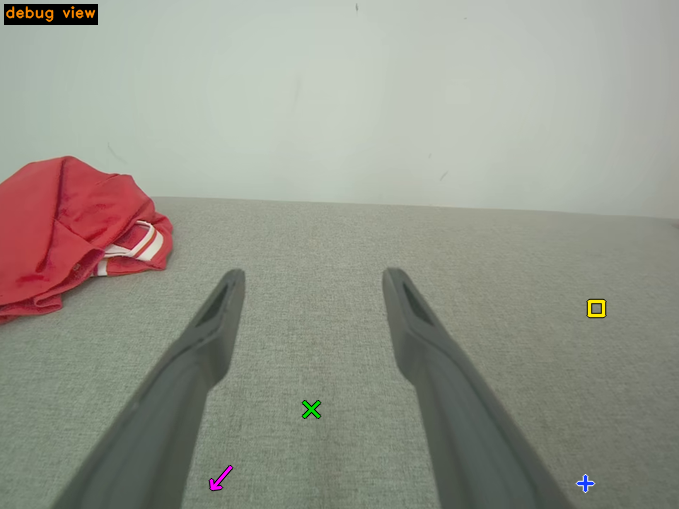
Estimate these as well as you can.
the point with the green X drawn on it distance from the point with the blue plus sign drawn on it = 15.1 cm.
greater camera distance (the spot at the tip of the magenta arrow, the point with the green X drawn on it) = The point with the green X drawn on it.
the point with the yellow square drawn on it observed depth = 29.7 cm.
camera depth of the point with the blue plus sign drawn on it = 17.8 cm.
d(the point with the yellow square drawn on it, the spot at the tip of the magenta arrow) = 32.1 cm.
